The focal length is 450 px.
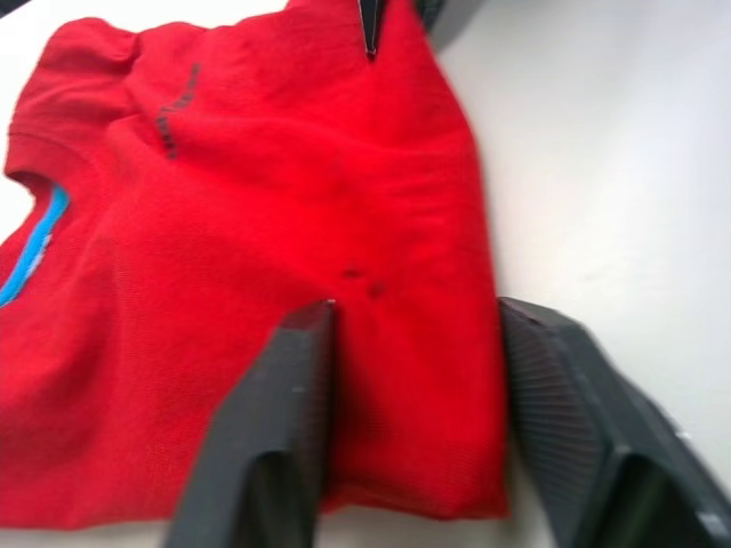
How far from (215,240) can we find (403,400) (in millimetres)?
60

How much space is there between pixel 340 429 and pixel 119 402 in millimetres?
56

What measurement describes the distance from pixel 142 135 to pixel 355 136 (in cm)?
7.8

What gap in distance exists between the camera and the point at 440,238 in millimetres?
96

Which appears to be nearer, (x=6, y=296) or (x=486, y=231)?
(x=486, y=231)

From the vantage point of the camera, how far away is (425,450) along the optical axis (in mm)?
75

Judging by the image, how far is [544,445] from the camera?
0.224ft

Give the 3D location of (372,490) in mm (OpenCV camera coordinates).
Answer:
(1, 37, 76)

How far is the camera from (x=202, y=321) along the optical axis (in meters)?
0.102

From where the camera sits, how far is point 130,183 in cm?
13.2

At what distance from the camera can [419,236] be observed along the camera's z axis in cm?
9.8

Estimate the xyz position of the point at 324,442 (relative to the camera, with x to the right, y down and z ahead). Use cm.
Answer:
(-0.7, 2.7, 7.2)

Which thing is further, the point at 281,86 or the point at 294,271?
the point at 281,86

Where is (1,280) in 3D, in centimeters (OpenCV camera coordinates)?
(-11.4, 0.2, 13.9)

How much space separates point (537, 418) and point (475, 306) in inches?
0.93

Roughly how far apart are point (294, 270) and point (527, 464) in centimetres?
6.2

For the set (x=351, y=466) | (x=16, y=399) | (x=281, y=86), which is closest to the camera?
(x=351, y=466)

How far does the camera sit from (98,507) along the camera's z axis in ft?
0.305

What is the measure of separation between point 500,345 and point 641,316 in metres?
0.034

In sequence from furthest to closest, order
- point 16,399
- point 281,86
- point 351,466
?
point 281,86 > point 16,399 > point 351,466

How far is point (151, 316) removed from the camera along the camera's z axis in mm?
104

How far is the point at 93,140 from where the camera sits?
0.532 ft

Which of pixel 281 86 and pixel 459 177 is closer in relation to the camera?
pixel 459 177
